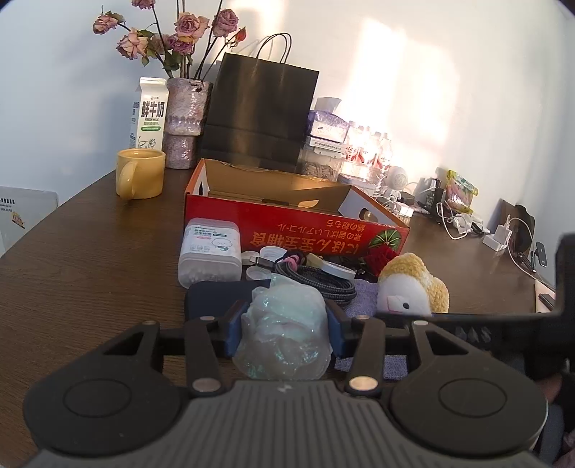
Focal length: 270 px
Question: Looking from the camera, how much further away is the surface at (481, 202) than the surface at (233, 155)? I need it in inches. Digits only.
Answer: 13

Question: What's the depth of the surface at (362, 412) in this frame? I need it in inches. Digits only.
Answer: 2

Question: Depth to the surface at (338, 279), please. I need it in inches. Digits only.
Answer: 12

